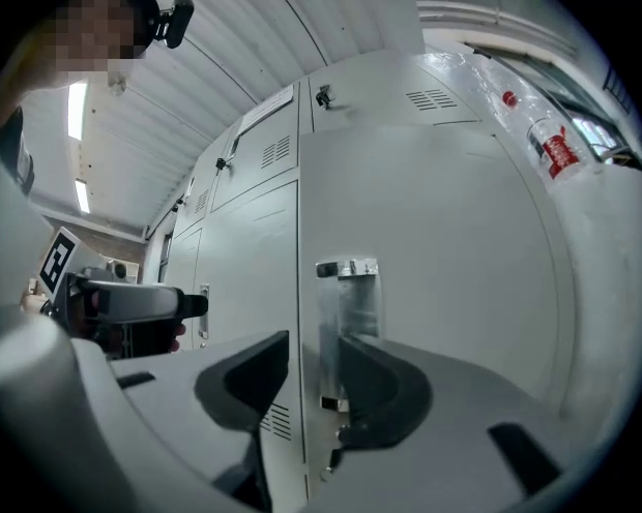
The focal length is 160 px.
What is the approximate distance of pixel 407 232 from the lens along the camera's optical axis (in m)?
0.146

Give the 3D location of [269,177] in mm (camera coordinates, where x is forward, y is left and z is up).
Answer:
(253, 90, 141)

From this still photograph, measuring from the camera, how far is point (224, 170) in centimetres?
35.6

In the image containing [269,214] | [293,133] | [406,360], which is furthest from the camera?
[293,133]

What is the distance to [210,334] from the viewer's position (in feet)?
0.771

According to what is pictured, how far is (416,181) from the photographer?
151mm

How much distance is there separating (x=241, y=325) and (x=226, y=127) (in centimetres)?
198.3

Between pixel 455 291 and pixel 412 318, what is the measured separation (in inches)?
2.01

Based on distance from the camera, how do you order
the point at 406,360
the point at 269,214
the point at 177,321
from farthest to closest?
the point at 269,214 → the point at 177,321 → the point at 406,360

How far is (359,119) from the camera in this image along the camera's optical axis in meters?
0.200

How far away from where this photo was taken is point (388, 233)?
15.0 cm

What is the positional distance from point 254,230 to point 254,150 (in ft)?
0.731

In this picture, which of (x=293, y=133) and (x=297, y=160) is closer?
(x=297, y=160)

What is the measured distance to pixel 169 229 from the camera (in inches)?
96.09

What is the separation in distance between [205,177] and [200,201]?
10.8 cm

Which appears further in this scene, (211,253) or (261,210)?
(211,253)

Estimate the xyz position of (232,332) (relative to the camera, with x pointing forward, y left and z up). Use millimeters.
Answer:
(212, 139, -120)

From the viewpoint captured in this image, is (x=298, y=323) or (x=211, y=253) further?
(x=211, y=253)

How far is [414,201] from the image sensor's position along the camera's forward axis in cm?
14.9

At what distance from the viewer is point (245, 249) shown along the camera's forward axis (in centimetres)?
23.6

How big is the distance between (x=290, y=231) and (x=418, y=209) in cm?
15.5

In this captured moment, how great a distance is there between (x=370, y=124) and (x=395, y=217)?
162mm

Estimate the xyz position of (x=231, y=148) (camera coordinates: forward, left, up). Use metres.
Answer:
(0.377, 0.266, 0.328)
